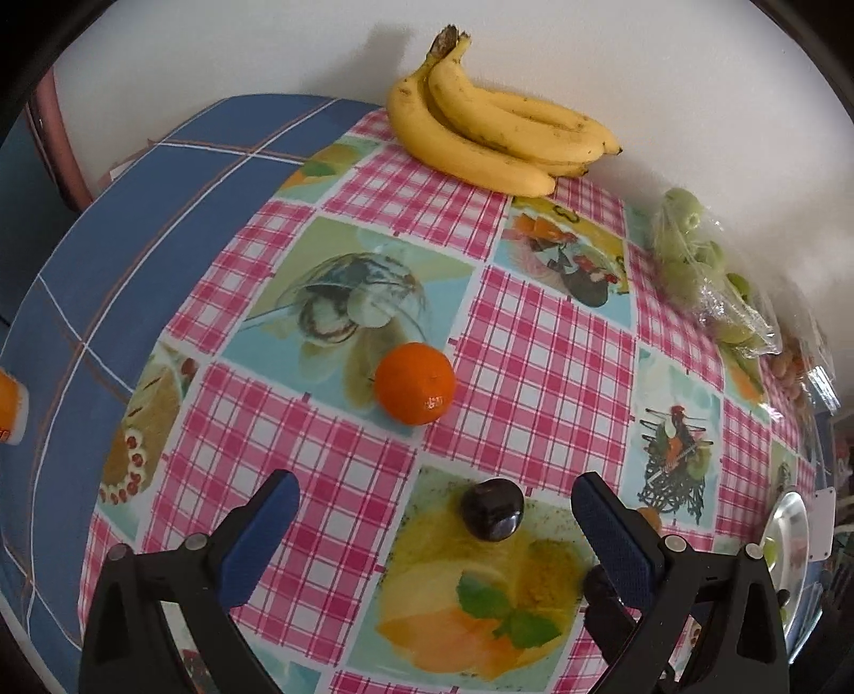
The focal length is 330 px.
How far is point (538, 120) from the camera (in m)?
0.220
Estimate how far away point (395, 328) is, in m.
0.182
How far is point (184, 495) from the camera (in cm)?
12.8
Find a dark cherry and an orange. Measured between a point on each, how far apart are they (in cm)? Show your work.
Dark cherry: at (493, 504), depth: about 13.4 cm
Orange: at (413, 379), depth: about 14.1 cm
Gap in the image plane: about 6.5 cm
Depth gap = 14.1 - 13.4 = 0.7 cm
Straight-line distance = sqrt(gap in the image plane^2 + depth gap^2) = sqrt(6.5^2 + 0.7^2) = 6.5 cm
